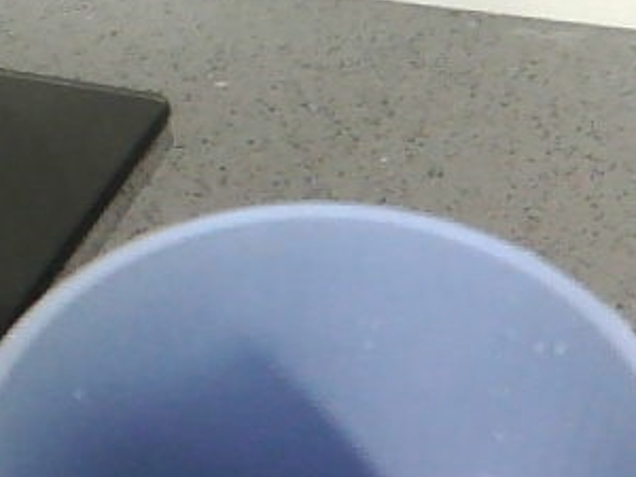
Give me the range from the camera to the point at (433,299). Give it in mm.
Roughly 124 millimetres.
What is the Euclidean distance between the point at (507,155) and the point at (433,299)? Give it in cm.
Around 22.0 centimetres, point to point.
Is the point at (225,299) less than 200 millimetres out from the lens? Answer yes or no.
yes
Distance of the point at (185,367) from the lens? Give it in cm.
The depth is 12.8 centimetres.
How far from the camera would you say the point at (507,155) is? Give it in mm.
Approximately 336 millimetres.
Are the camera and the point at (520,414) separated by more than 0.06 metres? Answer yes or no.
yes
